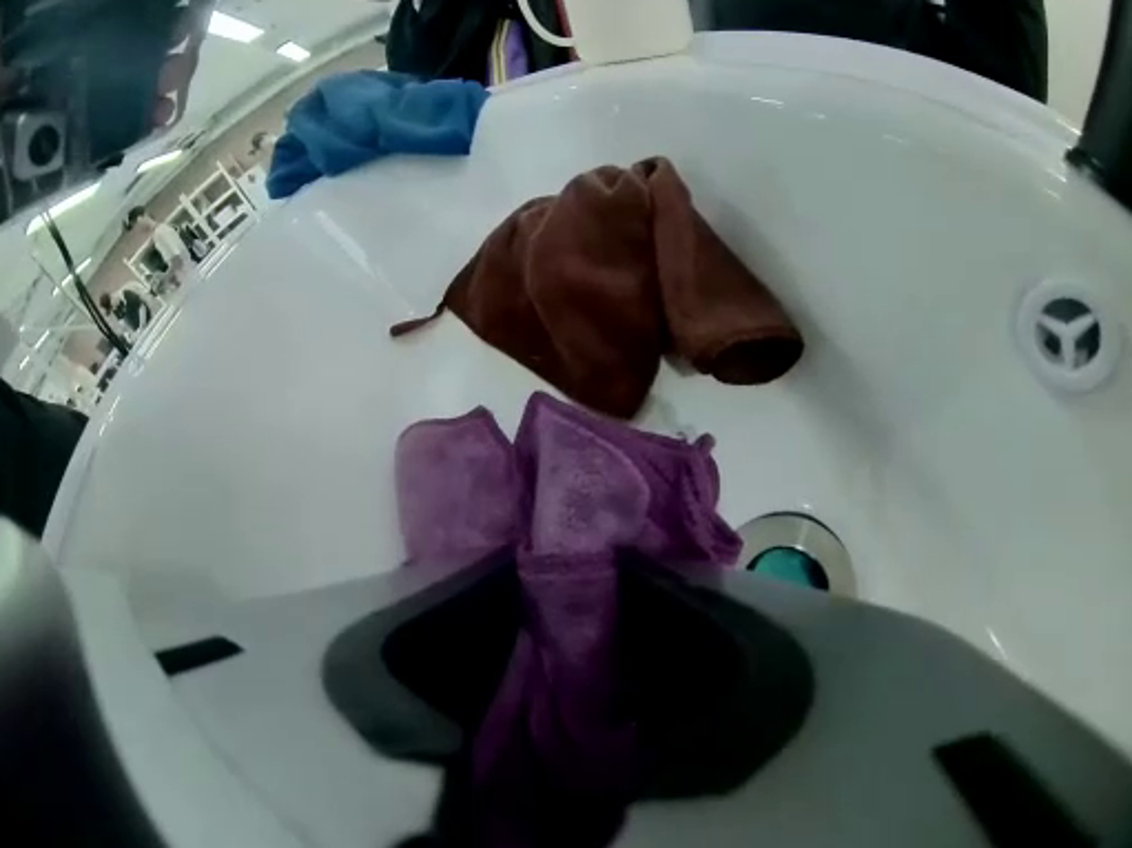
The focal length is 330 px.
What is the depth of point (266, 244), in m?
0.158
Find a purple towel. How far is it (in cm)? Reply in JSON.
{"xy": [570, 490], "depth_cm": 9.9}
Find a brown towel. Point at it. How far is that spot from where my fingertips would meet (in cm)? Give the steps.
Where the fingertips would meet: at (546, 546), depth ≈ 10.7 cm
Brown towel: at (616, 293), depth ≈ 14.5 cm
Ahead = object depth - fingertip depth = 14.5 - 10.7 = 3.8 cm
Right of the fingertips ≈ 2.9 cm
Down from the fingertips ≈ -9.6 cm
Distance = √(ahead² + right² + down²) = √(3.8² + 2.9² + (-9.6)²) = 10.7 cm
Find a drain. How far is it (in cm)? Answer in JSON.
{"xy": [800, 547], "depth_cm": 11.5}
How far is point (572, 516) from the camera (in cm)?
9.6
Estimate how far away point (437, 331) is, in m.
0.192
